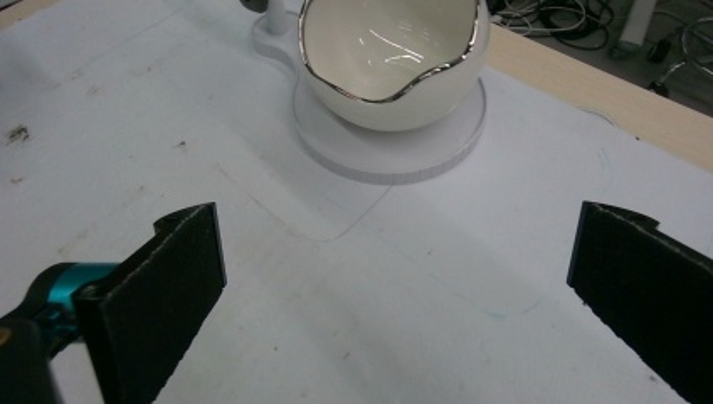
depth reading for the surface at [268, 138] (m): 0.31
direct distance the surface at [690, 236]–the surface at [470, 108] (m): 0.18
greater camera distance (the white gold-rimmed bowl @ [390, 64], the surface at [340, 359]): white gold-rimmed bowl @ [390, 64]
